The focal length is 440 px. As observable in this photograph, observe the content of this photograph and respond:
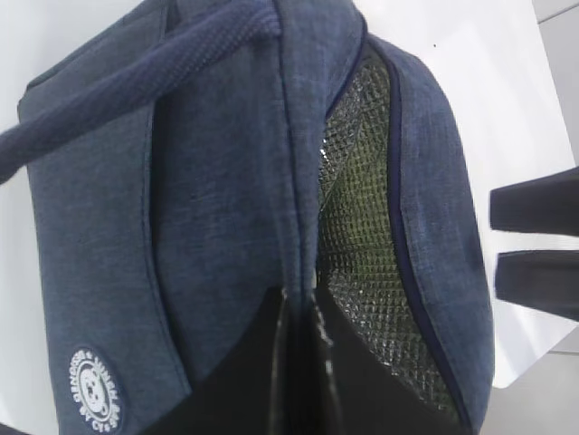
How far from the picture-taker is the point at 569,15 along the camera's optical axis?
84.3 cm

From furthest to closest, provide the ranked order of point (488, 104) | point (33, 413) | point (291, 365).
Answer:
1. point (488, 104)
2. point (33, 413)
3. point (291, 365)

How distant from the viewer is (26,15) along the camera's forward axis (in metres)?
0.278

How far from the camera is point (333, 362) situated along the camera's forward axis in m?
0.081

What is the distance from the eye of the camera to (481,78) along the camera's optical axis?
2.214 ft

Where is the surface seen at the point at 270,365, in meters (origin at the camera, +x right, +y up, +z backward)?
(-0.004, -0.029, -0.080)

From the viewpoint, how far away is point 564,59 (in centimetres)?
86.7

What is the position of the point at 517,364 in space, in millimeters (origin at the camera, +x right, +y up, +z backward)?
(337, -238, -663)

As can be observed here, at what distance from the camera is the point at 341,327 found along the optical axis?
94 millimetres

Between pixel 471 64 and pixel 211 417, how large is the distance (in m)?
0.701

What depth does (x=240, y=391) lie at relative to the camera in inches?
2.85

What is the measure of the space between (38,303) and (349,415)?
24.0cm

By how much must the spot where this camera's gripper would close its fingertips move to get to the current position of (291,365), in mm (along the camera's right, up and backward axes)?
(-2, 1, 24)

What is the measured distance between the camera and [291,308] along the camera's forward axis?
100 mm

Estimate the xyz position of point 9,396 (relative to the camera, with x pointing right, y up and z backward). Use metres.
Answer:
(-0.145, -0.100, -0.231)

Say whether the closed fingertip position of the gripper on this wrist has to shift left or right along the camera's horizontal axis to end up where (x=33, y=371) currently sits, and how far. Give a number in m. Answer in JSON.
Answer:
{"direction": "left", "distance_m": 0.140}

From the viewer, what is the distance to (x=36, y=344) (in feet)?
0.807

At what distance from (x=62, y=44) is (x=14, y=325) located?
17.5cm

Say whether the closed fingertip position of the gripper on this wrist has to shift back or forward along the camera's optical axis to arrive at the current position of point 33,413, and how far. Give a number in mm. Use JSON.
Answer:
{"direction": "forward", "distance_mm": 117}

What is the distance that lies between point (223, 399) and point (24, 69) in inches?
10.76

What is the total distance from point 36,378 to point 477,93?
25.02 inches

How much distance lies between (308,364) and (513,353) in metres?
0.674

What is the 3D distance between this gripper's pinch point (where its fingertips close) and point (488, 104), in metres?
0.652

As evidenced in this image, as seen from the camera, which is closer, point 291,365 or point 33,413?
point 291,365

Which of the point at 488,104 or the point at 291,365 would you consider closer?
the point at 291,365

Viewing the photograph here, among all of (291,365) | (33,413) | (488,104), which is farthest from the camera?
(488,104)
